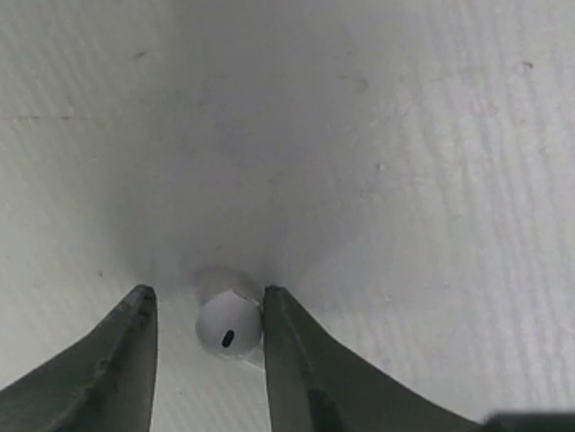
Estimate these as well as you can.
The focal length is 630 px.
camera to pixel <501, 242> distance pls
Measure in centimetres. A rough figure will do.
Approximately 14 centimetres.
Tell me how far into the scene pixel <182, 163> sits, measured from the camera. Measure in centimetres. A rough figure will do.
Approximately 14 centimetres.
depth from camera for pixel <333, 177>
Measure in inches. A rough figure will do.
Approximately 5 inches.
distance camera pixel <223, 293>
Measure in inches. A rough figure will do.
Approximately 6 inches.
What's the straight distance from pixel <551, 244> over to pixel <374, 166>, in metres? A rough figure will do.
Approximately 0.04 metres.
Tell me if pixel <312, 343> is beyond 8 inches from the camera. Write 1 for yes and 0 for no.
0
